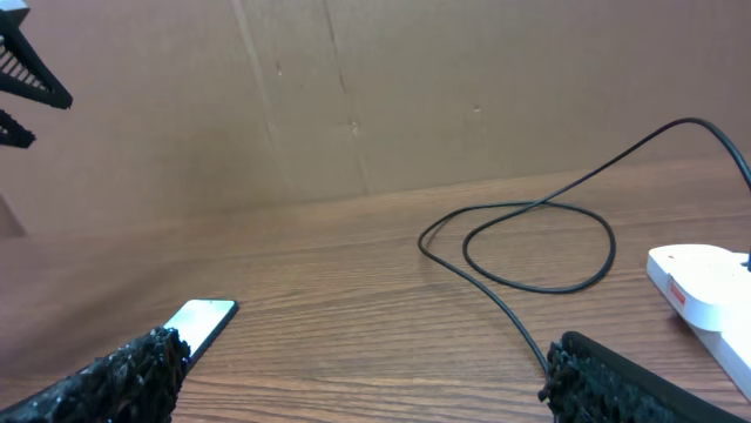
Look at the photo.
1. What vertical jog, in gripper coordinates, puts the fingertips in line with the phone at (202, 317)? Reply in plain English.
It's 21.4 cm down.
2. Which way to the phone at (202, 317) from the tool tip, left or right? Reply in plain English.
From what I can see, left.
